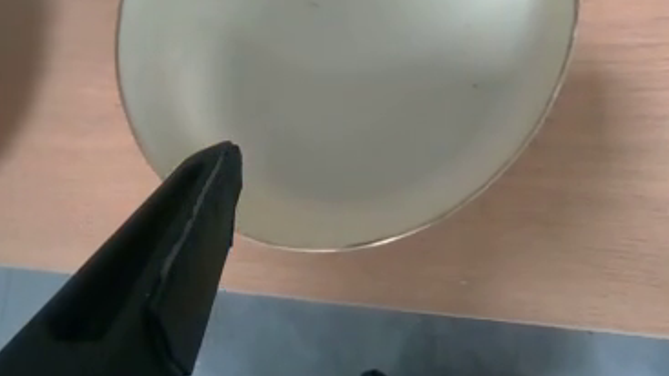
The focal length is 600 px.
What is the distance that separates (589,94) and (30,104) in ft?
0.777

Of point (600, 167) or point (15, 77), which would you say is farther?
point (15, 77)

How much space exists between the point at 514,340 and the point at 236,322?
0.468 metres

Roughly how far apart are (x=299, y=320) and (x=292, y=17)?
0.836 m

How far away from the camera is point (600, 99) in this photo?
18.5cm

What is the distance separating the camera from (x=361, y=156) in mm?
211

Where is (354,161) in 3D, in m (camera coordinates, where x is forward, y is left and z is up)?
(0.212, -0.008, 0.009)

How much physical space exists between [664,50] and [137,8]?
17.7 centimetres

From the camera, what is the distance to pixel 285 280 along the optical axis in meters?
0.223

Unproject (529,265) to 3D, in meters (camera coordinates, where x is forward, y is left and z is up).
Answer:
(0.194, -0.066, -0.026)

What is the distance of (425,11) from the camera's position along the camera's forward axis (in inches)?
8.13

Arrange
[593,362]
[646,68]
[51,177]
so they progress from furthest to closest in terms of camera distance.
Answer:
[593,362]
[51,177]
[646,68]

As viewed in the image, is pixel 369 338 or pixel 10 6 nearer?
pixel 10 6

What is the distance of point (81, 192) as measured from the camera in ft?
0.886

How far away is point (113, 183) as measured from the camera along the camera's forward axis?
0.265 metres

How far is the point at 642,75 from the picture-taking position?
181 mm

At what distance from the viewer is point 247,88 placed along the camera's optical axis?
0.226 meters

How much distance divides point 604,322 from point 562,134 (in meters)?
0.064

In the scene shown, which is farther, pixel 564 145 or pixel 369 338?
pixel 369 338

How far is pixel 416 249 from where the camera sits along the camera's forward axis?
208 millimetres

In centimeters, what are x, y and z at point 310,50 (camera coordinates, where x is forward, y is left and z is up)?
(22.1, 0.8, 5.1)

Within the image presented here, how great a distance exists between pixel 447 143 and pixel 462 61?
2.9 cm

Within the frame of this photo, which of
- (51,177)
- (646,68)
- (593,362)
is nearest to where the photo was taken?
(646,68)
